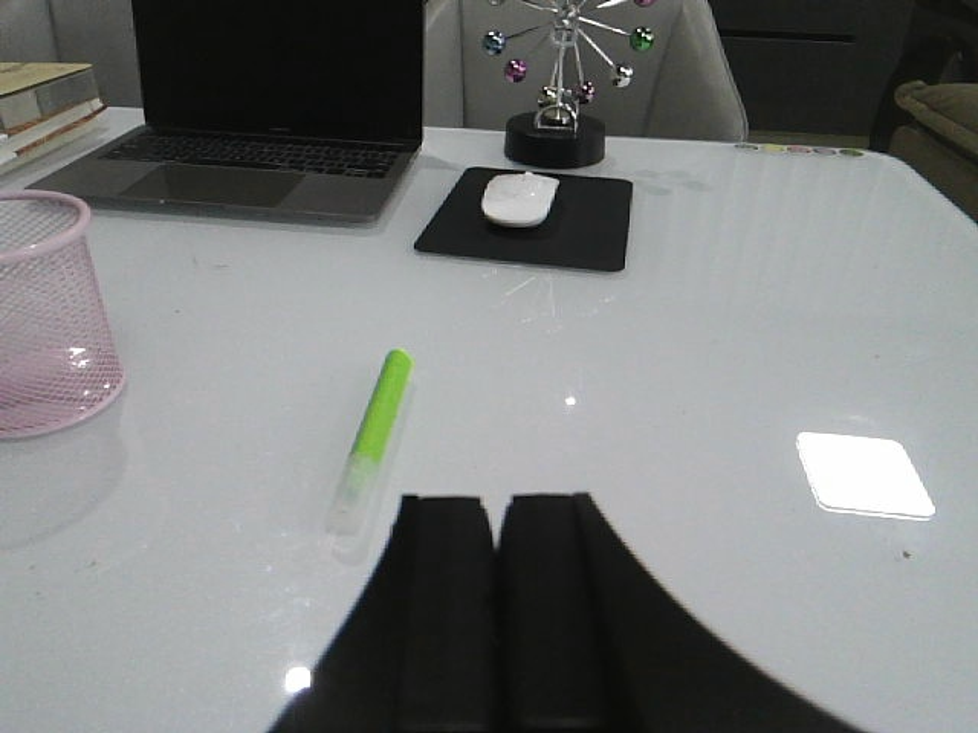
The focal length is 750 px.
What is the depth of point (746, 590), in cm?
31.0
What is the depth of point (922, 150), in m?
1.463
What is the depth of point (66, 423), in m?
0.388
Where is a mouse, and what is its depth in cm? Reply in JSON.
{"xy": [517, 199], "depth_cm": 62.2}
